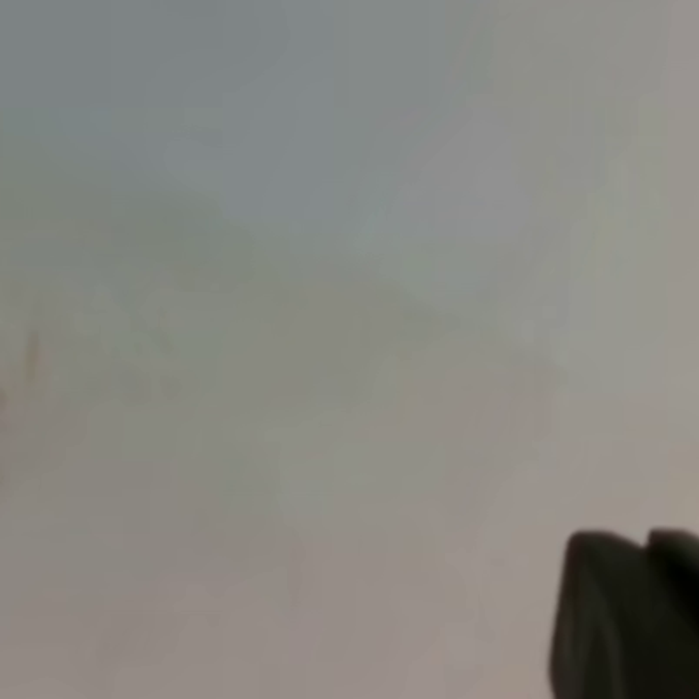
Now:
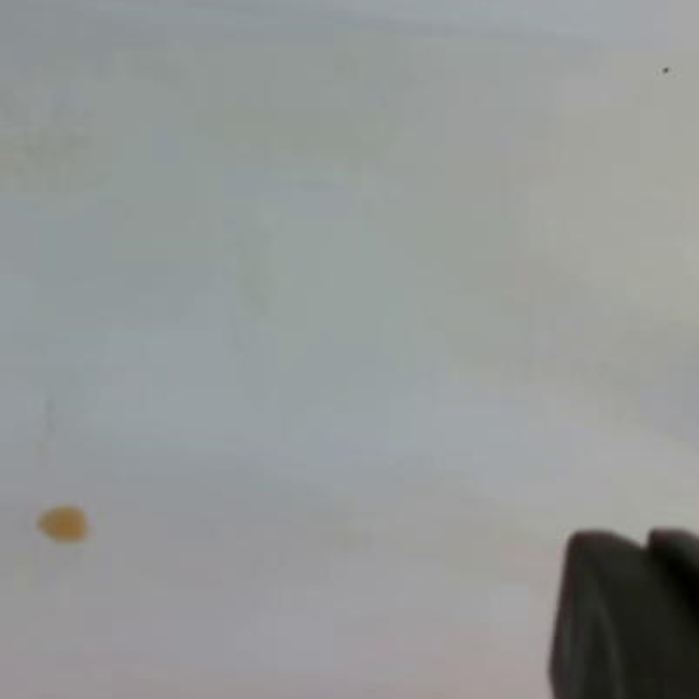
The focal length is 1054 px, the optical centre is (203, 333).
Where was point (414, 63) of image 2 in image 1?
[520, 409]
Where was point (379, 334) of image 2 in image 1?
[404, 685]
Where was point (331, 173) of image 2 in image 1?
[413, 505]
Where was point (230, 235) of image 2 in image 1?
[311, 544]
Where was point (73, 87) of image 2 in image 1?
[228, 354]
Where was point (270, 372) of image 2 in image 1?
[303, 694]
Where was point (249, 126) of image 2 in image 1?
[360, 435]
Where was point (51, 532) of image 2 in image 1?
out of view
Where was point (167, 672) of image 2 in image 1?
out of view
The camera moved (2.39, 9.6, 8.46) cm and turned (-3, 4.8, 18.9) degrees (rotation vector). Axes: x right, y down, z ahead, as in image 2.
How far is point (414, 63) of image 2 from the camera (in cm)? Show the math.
Match in image 1: (520, 409)
Lens distortion: small
With the camera's turn undone = (520, 409) rotated by (3, -4.8, -18.9) degrees = (426, 263)
Parallax in y = 263 - 63 = 200 px
Pixels from centre = 263 - 333 = -70 px
Depth = (focal length * move down - pixels from centre * move ahead) / parallax = (1054 * 9.6 - (-70) * 8.46) / 200 = (10118.4 - (-592.2)) / 200 = 10710.6 / 200 = 53.6 cm
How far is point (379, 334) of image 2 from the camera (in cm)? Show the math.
Match in image 1: (404, 685)
Lens distortion: small
With the camera's turn undone = (404, 685) rotated by (3, -4.8, -18.9) degrees = (404, 554)
Parallax in y = 554 - 334 = 220 px
Pixels from centre = 554 - 333 = 221 px
Depth = (focal length * move down - pixels from centre * move ahead) / parallax = (1054 * 9.6 - 221 * 8.46) / 220 = (10118.4 - 1869.66) / 220 = 8248.74 / 220 = 37.5 cm
